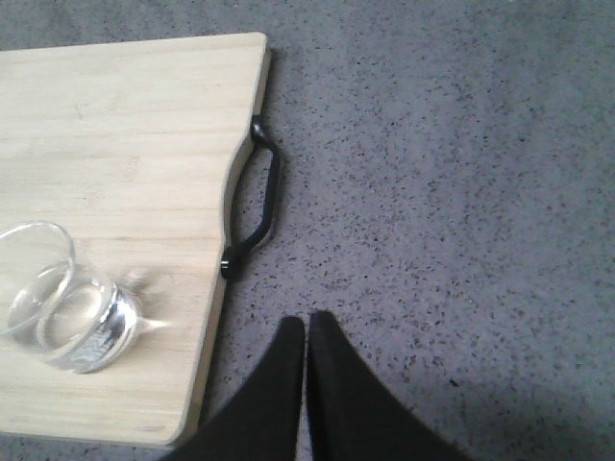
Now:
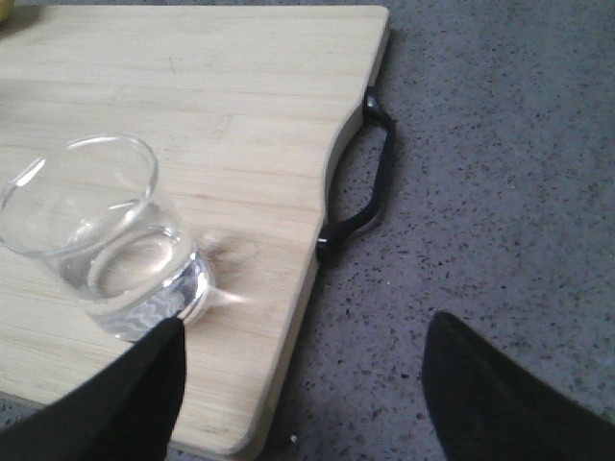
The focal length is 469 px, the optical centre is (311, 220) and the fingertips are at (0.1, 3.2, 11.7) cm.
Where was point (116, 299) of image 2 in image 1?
[62, 347]
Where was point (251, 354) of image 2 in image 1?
[175, 367]
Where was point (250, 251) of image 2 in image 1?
[167, 281]
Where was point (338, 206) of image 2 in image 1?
[239, 226]
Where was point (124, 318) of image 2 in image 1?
[71, 359]
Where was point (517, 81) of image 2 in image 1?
[377, 92]
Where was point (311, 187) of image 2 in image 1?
[212, 218]
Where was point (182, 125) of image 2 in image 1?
[95, 172]
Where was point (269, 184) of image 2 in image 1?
[177, 220]
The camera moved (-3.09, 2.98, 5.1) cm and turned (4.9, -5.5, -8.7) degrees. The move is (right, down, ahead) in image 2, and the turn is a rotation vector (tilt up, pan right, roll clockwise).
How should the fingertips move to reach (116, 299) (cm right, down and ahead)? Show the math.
In image 1: (62, 347)
Lens distortion: small
Without the rotation = (62, 347) rotated by (-4.9, 5.5, 8.7) degrees = (93, 349)
Disparity in y = 349 - 299 = 50 px
Pixels from centre = 349 - 220 = 129 px
Depth = (focal length * move down - pixels from centre * move ahead) / disparity = (469 * 2.98 - 129 * 5.1) / 50 = (1397.62 - 657.9) / 50 = 739.72 / 50 = 14.8 cm
Right of the camera = (x - centre x) * depth / focal length = (116 - 311) * 14.8 / 469 = -6.2 cm
Down from the camera = (y - centre y) * depth / focal length = (299 - 220) * 14.8 / 469 = 2.5 cm
Offset = (right, down, depth) - fingertips = (-6.2, 2.5, 14.8) - (0.1, 3.2, 11.7) = (-6.3, -0.7, 3.1) cm
Would the fingertips close on that exact spot? no
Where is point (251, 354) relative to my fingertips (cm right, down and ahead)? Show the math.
In image 1: (175, 367)
Lens distortion: small
Without the rotation = (175, 367) rotated by (-4.9, 5.5, 8.7) degrees = (196, 389)
Disparity in x = 196 - 251 = -55 px
Pixels from centre = 196 - 311 = -115 px
Depth = (focal length * move right - pixels from centre * move ahead) / disparity = (469 * (-3.09) - (-115) * 5.1) / (-55) = (-1449.21 - (-586.5)) / (-55) = -862.71 / (-55) = 15.7 cm
Right of the camera = (x - centre x) * depth / focal length = (251 - 311) * 15.7 / 469 = -2.0 cm
Down from the camera = (y - centre y) * depth / focal length = (354 - 220) * 15.7 / 469 = 4.5 cm
Offset = (right, down, depth) - fingertips = (-2.0, 4.5, 15.7) - (0.1, 3.2, 11.7) = (-2.1, 1.3, 4.0) cm
Would the fingertips close on that exact spot? no
